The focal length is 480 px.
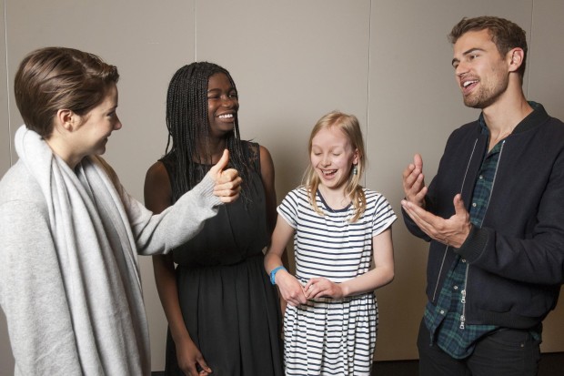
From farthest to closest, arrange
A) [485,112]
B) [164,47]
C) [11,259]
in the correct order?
[164,47] → [485,112] → [11,259]

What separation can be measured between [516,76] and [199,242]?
119 cm

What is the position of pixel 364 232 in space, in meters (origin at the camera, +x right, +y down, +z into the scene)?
(0.27, 0.15, 1.60)

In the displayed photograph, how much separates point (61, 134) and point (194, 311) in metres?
0.78

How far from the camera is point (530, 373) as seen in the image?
1492 mm

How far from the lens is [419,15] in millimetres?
2885

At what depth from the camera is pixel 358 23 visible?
283cm

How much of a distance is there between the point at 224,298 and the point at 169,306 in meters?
0.18

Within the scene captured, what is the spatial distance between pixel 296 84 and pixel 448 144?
1.20m

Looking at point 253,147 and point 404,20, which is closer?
point 253,147

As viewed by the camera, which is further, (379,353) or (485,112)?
(379,353)

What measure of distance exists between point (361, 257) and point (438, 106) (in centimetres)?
171

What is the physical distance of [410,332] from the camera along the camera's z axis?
3.16 m

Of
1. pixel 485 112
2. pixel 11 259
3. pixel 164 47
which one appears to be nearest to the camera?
pixel 11 259

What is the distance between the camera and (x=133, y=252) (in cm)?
132

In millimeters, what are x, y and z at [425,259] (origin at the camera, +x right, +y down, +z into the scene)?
(916, 459, 3086)

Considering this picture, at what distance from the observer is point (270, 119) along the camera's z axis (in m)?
2.81

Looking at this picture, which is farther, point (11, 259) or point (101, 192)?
point (101, 192)

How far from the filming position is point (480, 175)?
62.8 inches

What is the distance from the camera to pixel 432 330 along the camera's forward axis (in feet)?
5.35

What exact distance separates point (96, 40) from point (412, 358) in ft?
9.00

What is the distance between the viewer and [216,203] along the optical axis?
4.42 feet

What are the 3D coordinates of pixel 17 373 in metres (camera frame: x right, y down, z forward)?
(-0.59, 0.41, 1.08)
